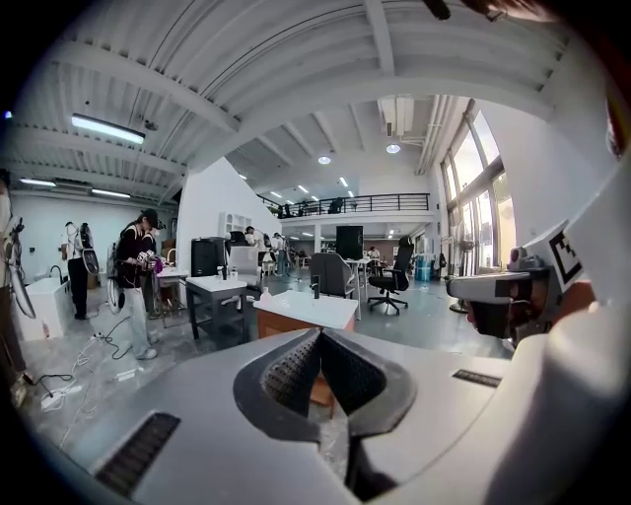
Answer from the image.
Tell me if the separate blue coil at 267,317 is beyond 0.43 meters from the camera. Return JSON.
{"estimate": null}
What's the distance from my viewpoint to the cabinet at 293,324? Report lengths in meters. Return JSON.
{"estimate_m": 0.81}
